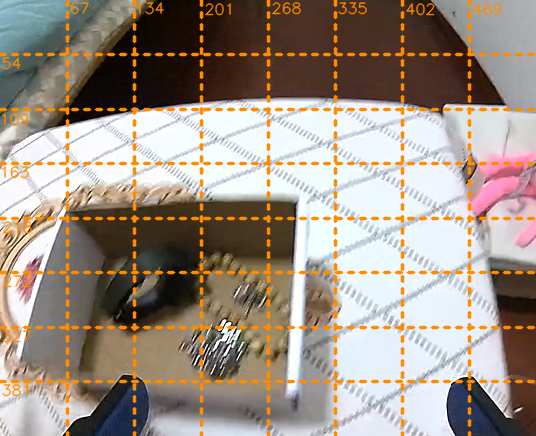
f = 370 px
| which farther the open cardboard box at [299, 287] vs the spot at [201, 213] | The spot at [201, 213]. |
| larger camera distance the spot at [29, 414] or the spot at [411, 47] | The spot at [411, 47]. |
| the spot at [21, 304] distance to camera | 0.281 metres. |
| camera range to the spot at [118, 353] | 0.246 metres. |
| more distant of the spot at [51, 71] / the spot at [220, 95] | The spot at [220, 95]. |
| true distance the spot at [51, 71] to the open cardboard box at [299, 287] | 0.641 metres. |
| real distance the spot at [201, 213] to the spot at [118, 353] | 0.124 metres. |
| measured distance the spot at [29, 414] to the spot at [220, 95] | 1.094 metres. |
